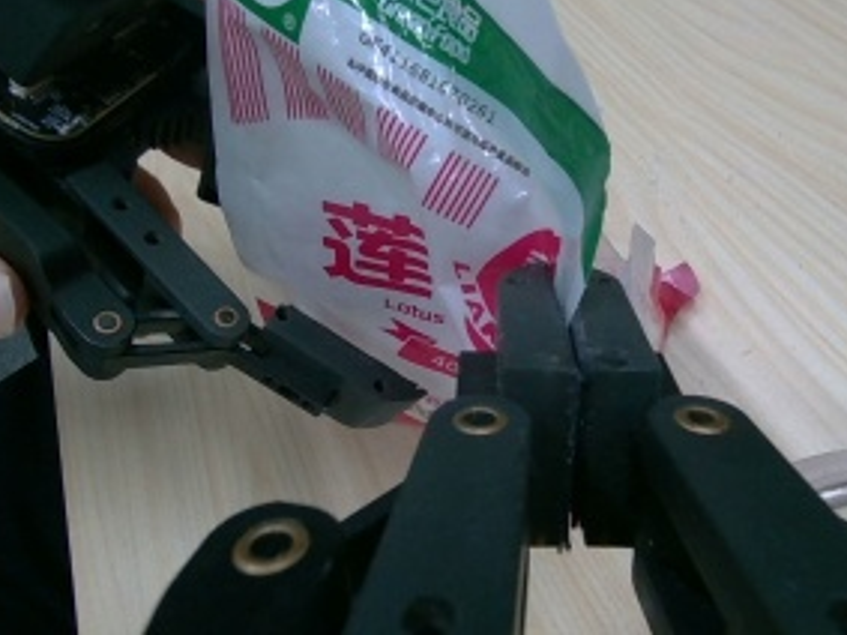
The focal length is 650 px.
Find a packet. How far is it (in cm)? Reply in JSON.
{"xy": [411, 139], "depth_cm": 9.2}
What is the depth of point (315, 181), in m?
0.100
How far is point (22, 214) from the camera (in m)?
0.130
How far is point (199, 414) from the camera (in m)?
0.247
